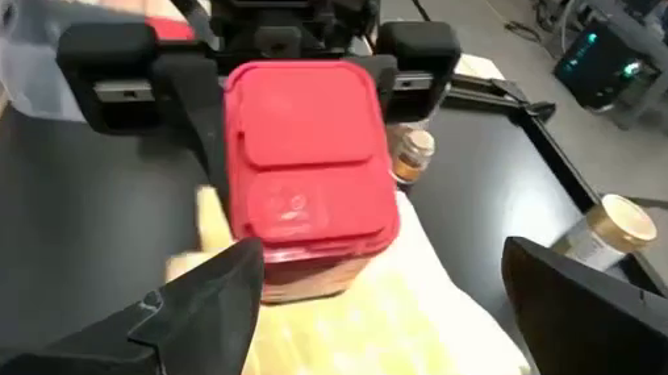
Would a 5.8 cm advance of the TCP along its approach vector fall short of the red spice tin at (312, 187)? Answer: no
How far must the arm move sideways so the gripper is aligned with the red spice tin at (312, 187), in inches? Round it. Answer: Something like 1 in left.
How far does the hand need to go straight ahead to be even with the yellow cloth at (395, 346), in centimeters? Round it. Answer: Approximately 18 cm.
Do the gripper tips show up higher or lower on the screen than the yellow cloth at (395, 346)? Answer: In the photo, the gripper tips appear higher than the yellow cloth at (395, 346).
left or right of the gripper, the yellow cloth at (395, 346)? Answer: My answer: right.
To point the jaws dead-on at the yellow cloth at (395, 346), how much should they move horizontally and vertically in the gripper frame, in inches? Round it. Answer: Move the gripper 1 in right and 7 in down.
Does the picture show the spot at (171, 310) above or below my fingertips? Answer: The spot at (171, 310) appears below the fingertips in the picture.
